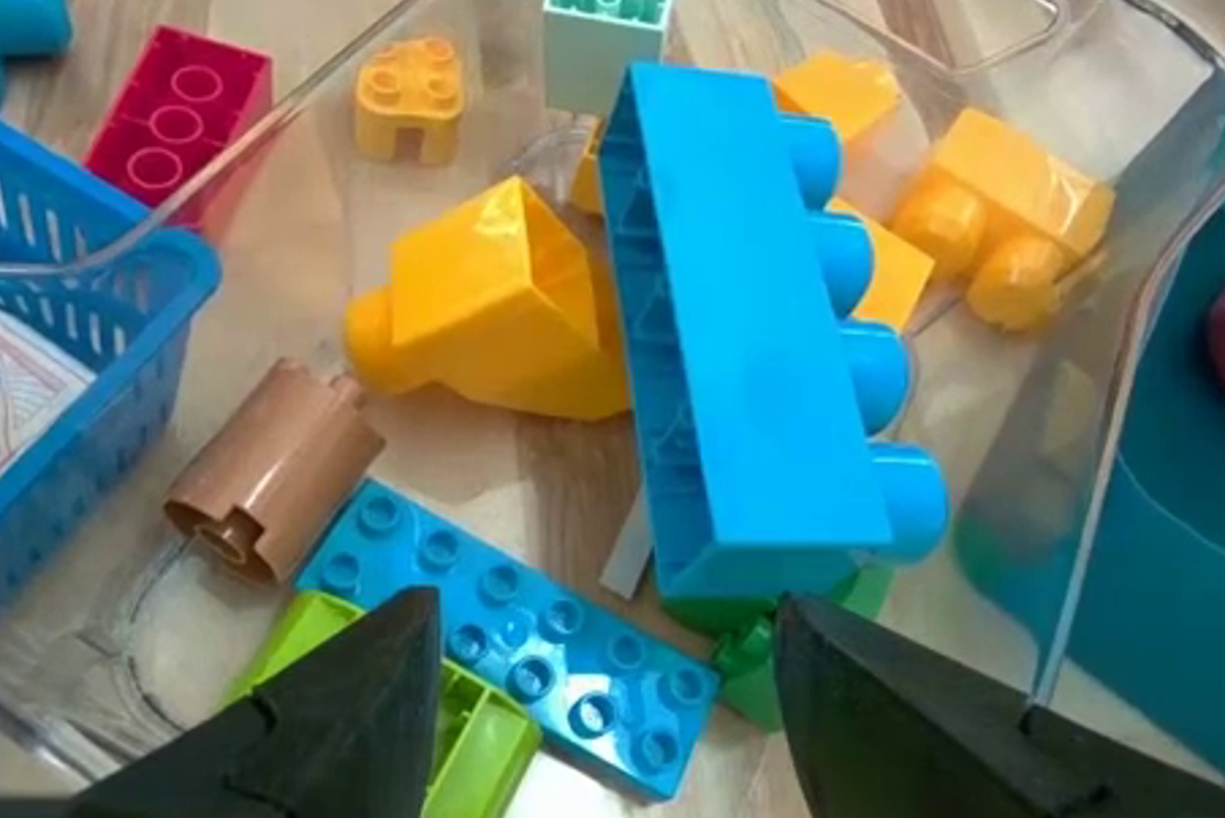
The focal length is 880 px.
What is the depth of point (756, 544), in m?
0.167
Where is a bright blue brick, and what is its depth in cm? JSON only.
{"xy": [615, 691], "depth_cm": 20.1}
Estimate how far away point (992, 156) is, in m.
0.290
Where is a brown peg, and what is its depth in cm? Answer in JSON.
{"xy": [270, 479], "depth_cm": 18.4}
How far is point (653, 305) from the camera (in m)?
0.203
